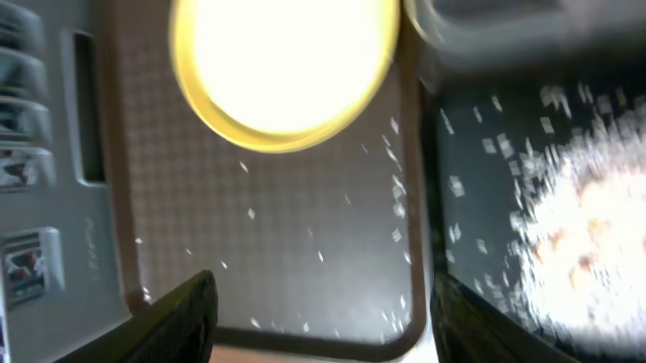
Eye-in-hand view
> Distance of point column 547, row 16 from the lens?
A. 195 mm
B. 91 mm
A
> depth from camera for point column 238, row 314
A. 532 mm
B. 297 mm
B
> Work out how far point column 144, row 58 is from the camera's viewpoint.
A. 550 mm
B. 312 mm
B
